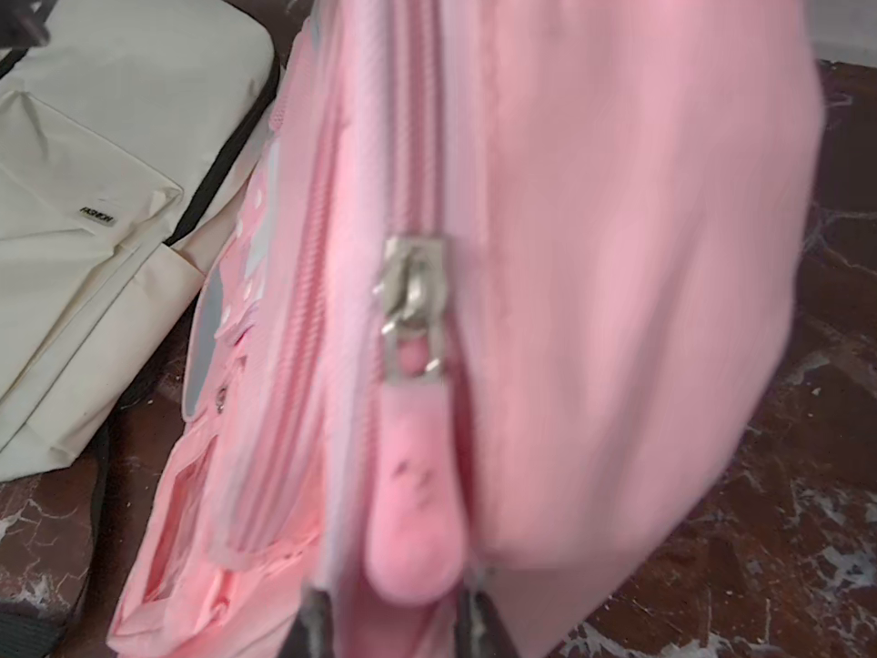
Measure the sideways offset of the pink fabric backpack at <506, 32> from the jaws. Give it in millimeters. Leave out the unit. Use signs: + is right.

15

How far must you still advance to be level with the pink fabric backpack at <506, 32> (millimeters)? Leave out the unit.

25

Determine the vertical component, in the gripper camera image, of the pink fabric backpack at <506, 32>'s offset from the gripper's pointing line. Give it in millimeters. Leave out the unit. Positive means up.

77

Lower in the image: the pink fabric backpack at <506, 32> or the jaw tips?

the jaw tips

